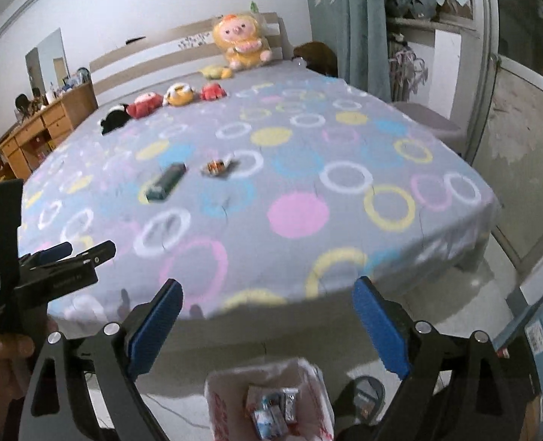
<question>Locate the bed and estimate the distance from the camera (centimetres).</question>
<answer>(307, 210), 36.9 centimeters</answer>
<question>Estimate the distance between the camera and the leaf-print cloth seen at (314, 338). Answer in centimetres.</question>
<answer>I don't see the leaf-print cloth anywhere in the frame.</answer>
